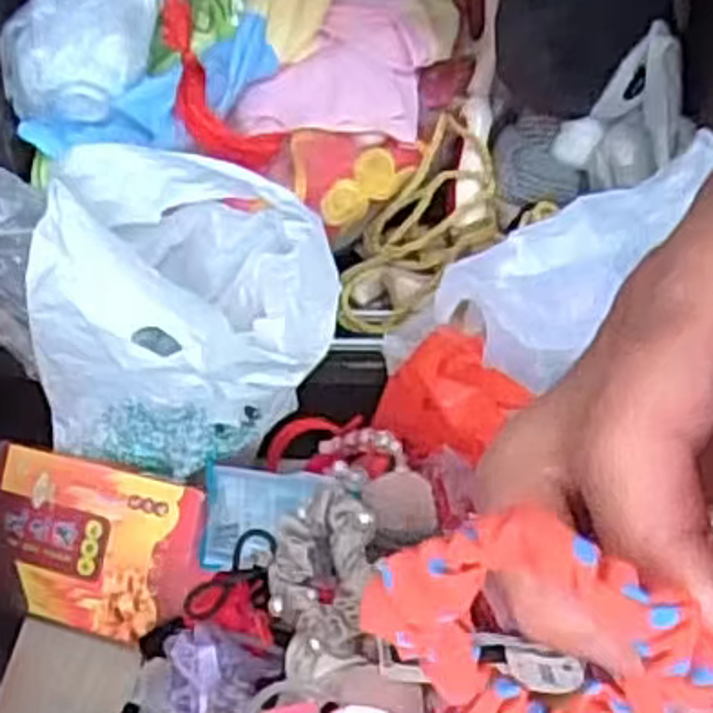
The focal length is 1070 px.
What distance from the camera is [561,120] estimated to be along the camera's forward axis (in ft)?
2.533

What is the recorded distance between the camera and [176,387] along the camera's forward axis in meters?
0.624

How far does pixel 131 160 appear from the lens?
0.617 m

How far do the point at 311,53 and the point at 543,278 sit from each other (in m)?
0.239

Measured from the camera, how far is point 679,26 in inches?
28.40

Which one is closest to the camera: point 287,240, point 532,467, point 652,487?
point 652,487

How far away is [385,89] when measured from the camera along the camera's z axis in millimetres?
768

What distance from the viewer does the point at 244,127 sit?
2.449ft

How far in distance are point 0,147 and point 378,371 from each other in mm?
323

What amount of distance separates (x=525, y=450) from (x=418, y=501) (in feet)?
1.301

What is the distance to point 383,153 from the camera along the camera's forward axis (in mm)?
756

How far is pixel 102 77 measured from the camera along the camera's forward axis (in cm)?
73.7

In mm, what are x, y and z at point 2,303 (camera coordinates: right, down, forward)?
(-236, -36, 695)

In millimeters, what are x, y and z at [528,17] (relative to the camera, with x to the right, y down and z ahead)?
(107, -215, 721)

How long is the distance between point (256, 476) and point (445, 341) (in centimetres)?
13.8

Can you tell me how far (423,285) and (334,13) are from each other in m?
0.207

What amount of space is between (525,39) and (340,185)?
0.155 metres

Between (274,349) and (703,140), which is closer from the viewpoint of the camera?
(274,349)

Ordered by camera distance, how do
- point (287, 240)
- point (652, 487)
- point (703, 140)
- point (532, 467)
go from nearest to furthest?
point (652, 487) → point (532, 467) → point (287, 240) → point (703, 140)

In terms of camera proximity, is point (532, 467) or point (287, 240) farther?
point (287, 240)

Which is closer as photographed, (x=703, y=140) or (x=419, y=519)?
(x=419, y=519)

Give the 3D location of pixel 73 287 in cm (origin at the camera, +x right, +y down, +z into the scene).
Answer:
(-15.7, -3.8, 58.4)

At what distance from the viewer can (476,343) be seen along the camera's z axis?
662 mm
